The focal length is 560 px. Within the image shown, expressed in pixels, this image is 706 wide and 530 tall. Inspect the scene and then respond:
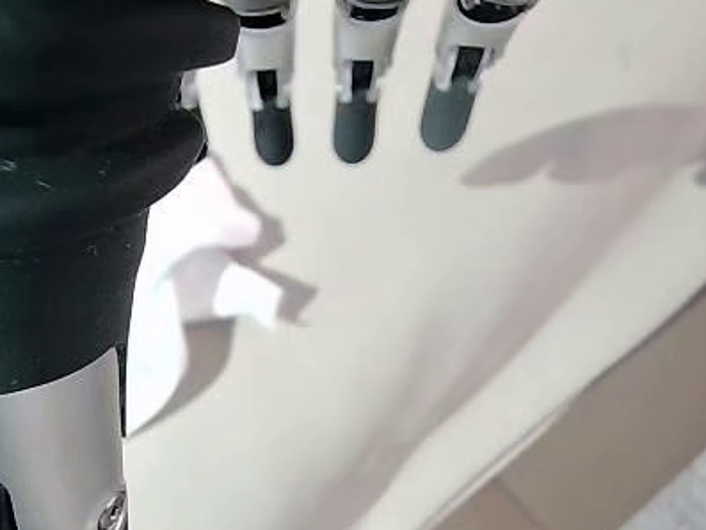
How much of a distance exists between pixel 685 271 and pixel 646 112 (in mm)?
127

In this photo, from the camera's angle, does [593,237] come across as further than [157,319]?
Yes

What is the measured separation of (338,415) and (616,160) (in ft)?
0.605

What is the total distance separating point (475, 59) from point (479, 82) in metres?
0.012

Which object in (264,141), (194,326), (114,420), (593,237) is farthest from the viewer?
(593,237)

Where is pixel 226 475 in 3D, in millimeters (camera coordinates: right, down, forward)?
(-58, 97, 248)

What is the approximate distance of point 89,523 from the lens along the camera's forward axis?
2.73 inches

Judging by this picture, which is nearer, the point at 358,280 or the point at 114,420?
the point at 114,420

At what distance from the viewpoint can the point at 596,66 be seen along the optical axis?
0.295m

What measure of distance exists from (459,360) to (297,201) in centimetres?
12.1

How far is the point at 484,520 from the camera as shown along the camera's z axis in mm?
386

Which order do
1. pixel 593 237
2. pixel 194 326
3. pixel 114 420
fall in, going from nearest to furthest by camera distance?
pixel 114 420, pixel 194 326, pixel 593 237

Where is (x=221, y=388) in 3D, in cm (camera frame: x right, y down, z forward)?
(-5.9, 5.6, 24.5)

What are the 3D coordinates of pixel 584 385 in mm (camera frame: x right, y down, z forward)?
(150, 80, 394)

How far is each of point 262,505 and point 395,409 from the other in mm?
82

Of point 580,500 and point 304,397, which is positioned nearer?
point 304,397

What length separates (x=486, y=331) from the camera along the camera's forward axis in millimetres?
304

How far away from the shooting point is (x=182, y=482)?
24.2 centimetres

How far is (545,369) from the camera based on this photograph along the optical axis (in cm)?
36.3

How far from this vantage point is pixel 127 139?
0.055 m

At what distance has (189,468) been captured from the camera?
0.242 metres

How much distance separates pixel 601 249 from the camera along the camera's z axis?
12.99 inches
